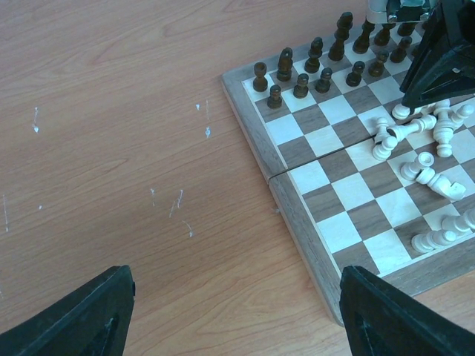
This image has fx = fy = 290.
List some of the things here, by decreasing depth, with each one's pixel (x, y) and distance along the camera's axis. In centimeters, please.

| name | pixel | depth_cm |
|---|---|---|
| dark brown chess piece | [336, 53] | 32.6 |
| dark brown chess piece | [312, 65] | 32.2 |
| dark brown chess piece | [260, 82] | 31.8 |
| dark brown chess piece | [376, 69] | 31.4 |
| dark brown chess piece | [300, 90] | 31.0 |
| dark brown chess piece | [323, 84] | 31.0 |
| dark brown chess piece | [274, 99] | 30.6 |
| dark brown chess piece | [286, 59] | 30.2 |
| white chess piece | [382, 124] | 28.4 |
| white chess piece | [426, 122] | 28.0 |
| white chess piece | [444, 130] | 27.5 |
| white chess piece | [382, 151] | 27.4 |
| wooden chess board | [341, 206] | 27.0 |
| white chess piece | [410, 170] | 26.6 |
| white chess piece | [440, 184] | 25.4 |
| white chess piece | [423, 243] | 24.4 |
| white chess piece | [462, 225] | 23.8 |

